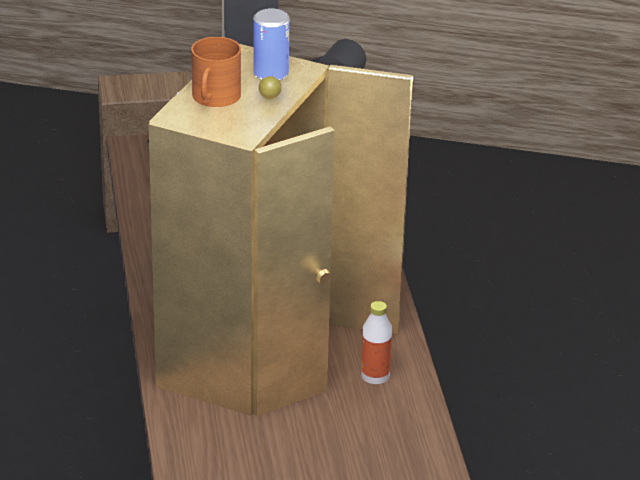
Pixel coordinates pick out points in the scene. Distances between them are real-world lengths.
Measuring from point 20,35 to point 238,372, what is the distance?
3.067m

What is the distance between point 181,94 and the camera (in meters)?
3.960

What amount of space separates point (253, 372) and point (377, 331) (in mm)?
258

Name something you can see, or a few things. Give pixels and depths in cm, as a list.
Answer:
- ball (270,87): 392.4 cm
- can (271,44): 395.6 cm

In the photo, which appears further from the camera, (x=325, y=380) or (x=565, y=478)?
(x=565, y=478)

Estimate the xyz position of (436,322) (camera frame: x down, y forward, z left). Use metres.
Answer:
(0.229, 5.995, -0.323)

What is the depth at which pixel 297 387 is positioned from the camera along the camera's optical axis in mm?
4158

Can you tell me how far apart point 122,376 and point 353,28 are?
58.17 inches

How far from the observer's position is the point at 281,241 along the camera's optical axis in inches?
155.08

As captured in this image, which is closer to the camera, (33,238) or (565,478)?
(565,478)

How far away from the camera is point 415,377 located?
13.952ft

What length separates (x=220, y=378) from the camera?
4.125 meters

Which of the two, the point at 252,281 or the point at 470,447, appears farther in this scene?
the point at 470,447

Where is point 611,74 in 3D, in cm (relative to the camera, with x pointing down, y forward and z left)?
(-50.1, 653.4, -88.2)

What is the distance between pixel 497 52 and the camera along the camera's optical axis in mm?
6576

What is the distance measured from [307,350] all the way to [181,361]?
0.244m

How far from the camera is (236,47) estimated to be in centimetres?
393.1

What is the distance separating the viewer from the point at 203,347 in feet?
13.457
